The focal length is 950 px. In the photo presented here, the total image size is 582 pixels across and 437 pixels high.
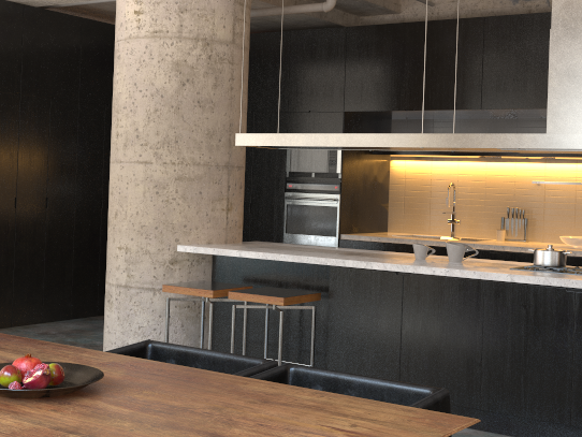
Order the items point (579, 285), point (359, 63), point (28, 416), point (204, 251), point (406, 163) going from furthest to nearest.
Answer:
1. point (406, 163)
2. point (359, 63)
3. point (204, 251)
4. point (579, 285)
5. point (28, 416)

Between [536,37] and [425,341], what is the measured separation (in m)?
3.62

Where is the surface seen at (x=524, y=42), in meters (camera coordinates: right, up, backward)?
(2.07, 1.56, -8.39)

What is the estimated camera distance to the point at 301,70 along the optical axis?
9717 millimetres

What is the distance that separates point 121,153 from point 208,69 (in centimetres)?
93

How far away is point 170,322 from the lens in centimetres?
720

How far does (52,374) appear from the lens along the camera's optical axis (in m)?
3.00

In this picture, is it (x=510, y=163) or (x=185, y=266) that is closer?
(x=185, y=266)

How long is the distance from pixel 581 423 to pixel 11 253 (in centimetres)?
554

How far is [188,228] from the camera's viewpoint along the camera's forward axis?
7.19m

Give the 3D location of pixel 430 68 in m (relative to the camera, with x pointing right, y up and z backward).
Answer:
(1.31, 1.41, -8.90)

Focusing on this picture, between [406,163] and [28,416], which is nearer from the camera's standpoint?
[28,416]

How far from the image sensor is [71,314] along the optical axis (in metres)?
9.53

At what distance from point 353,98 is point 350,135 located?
2977mm

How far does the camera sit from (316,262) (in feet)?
20.9

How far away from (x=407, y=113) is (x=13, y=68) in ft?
12.4

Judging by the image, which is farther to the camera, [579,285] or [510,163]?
[510,163]

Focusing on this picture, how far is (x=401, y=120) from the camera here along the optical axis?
33.5ft

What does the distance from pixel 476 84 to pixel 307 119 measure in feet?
6.06

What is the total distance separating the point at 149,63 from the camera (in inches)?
282

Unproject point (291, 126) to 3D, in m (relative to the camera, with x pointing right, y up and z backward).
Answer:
(0.01, 0.95, -9.79)

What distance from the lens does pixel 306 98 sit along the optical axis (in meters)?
9.68

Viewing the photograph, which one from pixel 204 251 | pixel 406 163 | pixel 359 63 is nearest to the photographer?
pixel 204 251
